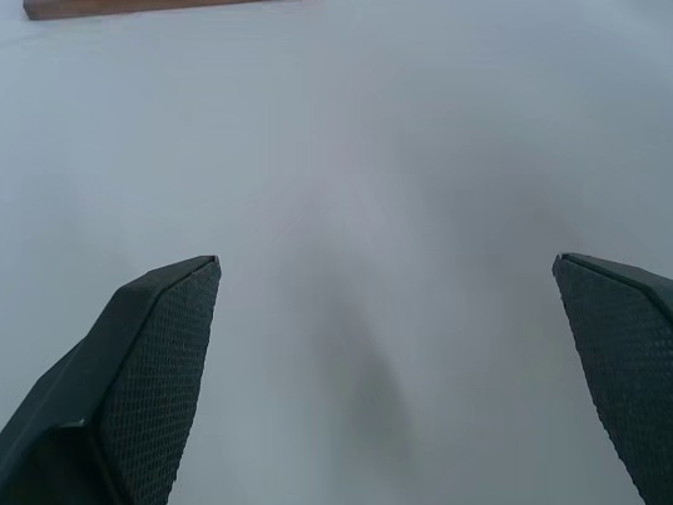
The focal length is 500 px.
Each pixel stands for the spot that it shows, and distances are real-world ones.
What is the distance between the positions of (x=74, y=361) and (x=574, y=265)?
0.280 feet

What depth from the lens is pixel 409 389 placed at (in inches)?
5.74

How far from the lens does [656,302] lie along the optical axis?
0.070m

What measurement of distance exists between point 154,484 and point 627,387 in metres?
0.071

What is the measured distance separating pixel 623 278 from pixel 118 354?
0.247 feet

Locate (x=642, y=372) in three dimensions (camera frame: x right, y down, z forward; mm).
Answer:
(45, 18, 72)

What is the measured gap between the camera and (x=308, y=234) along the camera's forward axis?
177mm

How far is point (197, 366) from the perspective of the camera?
8.7 centimetres

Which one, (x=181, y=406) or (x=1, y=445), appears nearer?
(x=1, y=445)

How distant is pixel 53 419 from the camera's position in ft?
0.186

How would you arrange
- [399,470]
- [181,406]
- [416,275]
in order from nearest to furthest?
[181,406]
[399,470]
[416,275]

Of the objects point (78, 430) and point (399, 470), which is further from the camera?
point (399, 470)

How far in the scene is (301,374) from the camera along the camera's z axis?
0.481ft

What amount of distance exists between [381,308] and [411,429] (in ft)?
0.127

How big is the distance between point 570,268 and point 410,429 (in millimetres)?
68

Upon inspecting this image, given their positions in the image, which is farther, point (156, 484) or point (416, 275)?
point (416, 275)

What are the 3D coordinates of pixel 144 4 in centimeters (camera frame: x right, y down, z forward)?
(-10.3, -13.4, 26.0)

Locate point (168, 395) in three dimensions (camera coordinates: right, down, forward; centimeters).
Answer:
(-2.5, 2.1, 7.4)

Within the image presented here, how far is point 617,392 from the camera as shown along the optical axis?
7.8 cm

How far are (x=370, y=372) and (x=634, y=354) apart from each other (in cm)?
8.5

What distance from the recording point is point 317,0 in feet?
0.866

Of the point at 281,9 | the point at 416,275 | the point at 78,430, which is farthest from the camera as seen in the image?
the point at 281,9

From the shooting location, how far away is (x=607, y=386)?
0.266 feet
